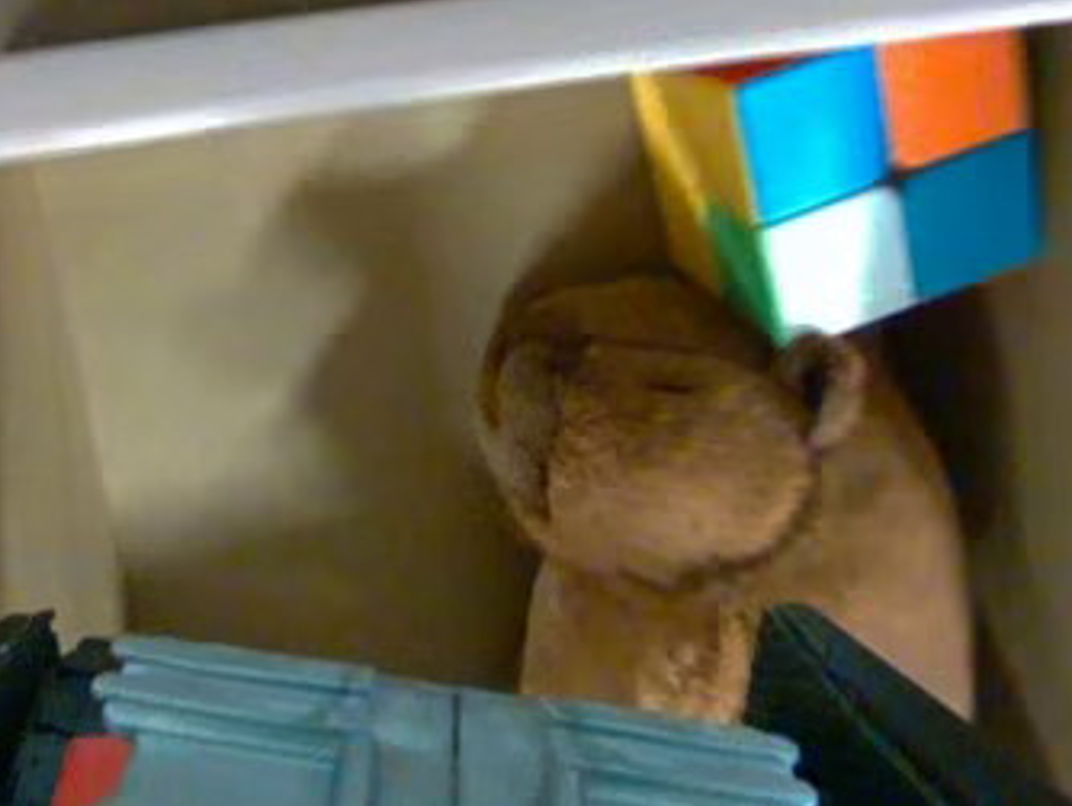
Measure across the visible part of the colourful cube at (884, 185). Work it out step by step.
Physical size ≈ 6.4 cm
Endpoints: (666, 213), (1035, 167)
Size in pixels = √((1035 − 666)² + (213 − 167)²) = 372 px
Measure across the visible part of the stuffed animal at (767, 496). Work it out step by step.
Physical size ≈ 7.6 cm
Endpoints: (507, 504), (946, 492)
Size in pixels = √((946 − 507)² + (504 − 492)²) = 439 px
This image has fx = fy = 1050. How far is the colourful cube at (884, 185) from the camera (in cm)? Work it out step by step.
Depth = focal length × physical size ÷ size in pixels = 1050 × 6.4 ÷ 372 = 18.1 cm
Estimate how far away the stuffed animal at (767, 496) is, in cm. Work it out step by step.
Depth = focal length × physical size ÷ size in pixels = 1050 × 7.6 ÷ 439 = 18.2 cm
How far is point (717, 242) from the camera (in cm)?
19.1
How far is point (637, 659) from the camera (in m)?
0.172
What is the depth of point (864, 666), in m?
0.079
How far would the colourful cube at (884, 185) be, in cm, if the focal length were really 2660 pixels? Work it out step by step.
Depth = focal length × physical size ÷ size in pixels = 2660 × 6.4 ÷ 372 = 45.8 cm
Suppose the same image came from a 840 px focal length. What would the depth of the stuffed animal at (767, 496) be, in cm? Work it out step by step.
Depth = focal length × physical size ÷ size in pixels = 840 × 7.6 ÷ 439 = 14.5 cm
